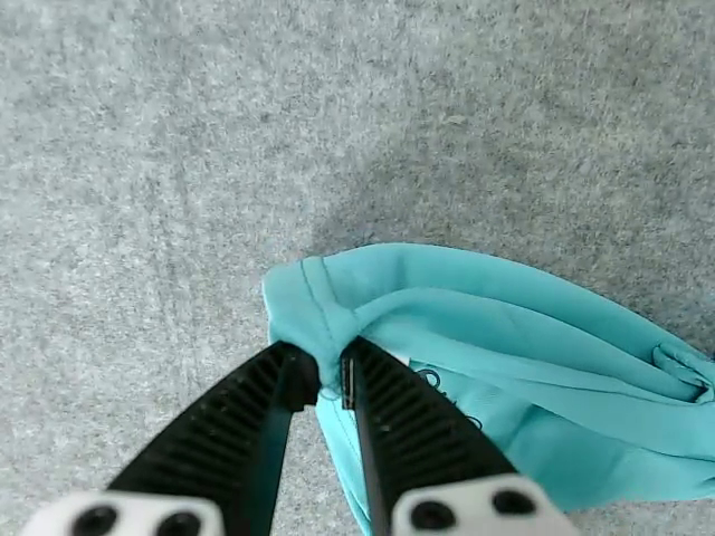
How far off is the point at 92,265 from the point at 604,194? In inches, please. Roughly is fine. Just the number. 9
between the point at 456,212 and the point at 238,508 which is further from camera point at 456,212
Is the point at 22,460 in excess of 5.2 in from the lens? yes
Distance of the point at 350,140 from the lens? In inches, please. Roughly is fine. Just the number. 9
